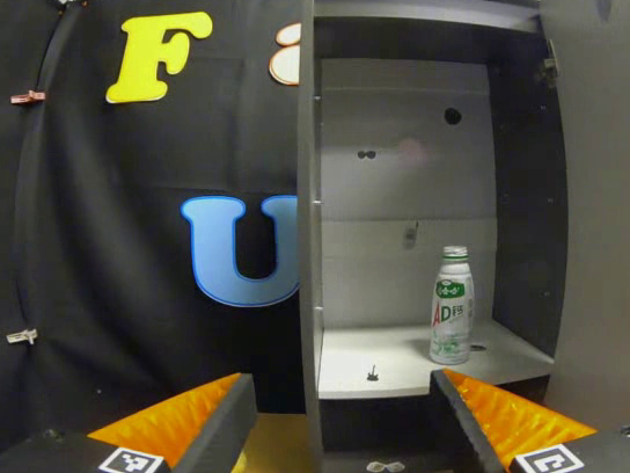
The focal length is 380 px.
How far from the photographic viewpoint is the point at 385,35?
1.684 feet

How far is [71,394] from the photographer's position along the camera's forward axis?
32.67 inches

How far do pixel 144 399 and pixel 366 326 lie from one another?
67.9 centimetres

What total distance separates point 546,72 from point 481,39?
0.447 ft

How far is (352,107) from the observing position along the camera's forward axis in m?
0.690

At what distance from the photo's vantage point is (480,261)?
0.704 m

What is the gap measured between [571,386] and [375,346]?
0.342 m

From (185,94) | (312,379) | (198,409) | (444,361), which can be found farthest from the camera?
(185,94)

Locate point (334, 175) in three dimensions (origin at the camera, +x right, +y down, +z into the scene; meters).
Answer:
(0.036, -0.133, 0.702)

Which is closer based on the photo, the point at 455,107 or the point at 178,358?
the point at 455,107

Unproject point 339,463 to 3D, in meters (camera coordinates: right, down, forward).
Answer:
(0.034, 0.439, 0.519)

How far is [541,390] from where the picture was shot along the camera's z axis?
1.484ft

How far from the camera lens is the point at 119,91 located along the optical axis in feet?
2.677

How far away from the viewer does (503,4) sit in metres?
0.404

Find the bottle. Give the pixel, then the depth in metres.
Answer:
[452,306], 0.502 metres

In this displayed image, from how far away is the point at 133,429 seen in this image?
9.5cm

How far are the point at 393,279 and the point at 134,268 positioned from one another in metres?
0.619

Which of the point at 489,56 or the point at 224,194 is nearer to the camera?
the point at 489,56

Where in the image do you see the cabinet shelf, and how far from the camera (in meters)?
[389, 359], 0.558 meters
